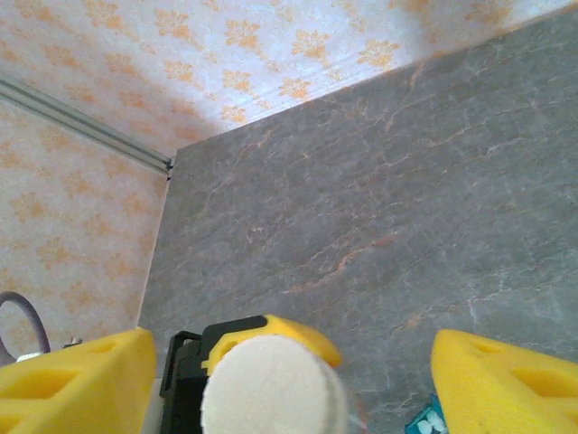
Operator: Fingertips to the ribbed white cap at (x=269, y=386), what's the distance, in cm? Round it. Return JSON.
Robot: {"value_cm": 2}
